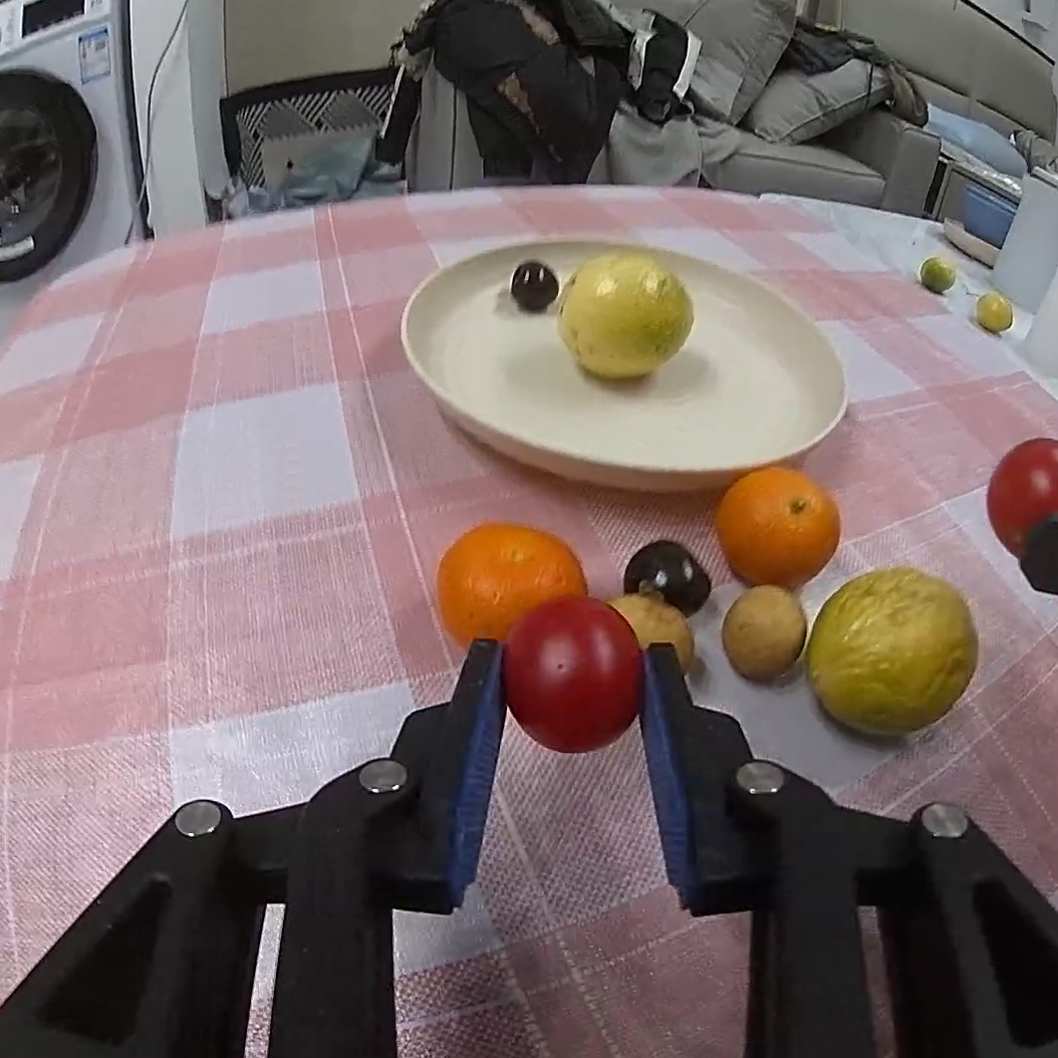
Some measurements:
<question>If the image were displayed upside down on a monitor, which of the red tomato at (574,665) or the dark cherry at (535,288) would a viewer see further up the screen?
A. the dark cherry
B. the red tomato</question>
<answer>B. the red tomato</answer>
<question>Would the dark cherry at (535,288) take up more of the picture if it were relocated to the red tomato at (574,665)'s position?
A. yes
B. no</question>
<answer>A. yes</answer>
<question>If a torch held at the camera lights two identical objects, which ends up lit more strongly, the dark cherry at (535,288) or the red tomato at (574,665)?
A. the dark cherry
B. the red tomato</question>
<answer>B. the red tomato</answer>
